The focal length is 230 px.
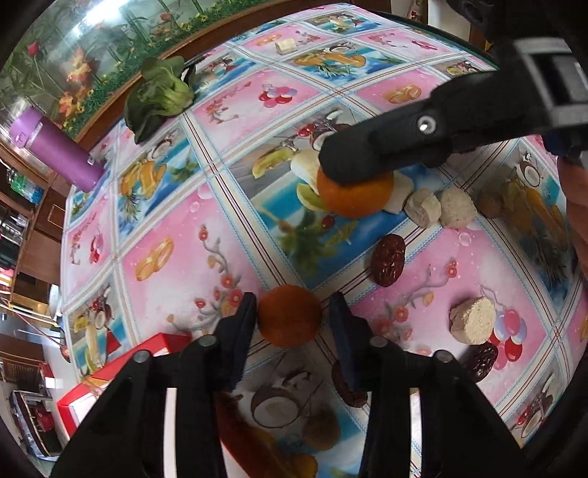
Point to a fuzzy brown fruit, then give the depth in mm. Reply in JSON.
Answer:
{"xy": [319, 426], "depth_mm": 91}

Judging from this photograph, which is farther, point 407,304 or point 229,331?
point 407,304

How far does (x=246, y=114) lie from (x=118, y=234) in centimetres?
19.6

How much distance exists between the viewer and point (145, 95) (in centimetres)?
19.2

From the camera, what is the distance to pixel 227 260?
0.154 m

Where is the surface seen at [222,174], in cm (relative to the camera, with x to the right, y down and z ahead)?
(-6.0, -5.9, 18.4)

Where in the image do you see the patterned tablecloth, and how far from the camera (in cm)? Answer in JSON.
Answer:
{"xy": [176, 220], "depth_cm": 18.0}

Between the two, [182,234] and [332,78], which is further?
[332,78]

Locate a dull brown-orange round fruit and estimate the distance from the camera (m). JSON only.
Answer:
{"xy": [289, 315], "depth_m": 0.103}

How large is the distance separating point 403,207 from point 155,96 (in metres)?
0.308

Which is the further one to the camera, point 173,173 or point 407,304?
point 173,173

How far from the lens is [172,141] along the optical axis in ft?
0.763

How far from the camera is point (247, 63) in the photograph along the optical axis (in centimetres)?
27.3

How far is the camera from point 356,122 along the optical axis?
0.561 feet

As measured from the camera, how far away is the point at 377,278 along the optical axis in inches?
4.57

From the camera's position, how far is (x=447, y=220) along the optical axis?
11.4cm

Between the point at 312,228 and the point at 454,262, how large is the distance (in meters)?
0.096

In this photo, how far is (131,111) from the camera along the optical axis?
0.194 m

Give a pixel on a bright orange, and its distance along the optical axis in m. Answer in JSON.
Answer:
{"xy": [353, 199], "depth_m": 0.079}

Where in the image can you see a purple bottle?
(58,147)

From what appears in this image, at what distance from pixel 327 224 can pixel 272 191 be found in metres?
0.050

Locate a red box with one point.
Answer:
[121,371]

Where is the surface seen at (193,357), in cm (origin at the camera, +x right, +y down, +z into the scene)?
(-3.5, 4.1, 6.7)
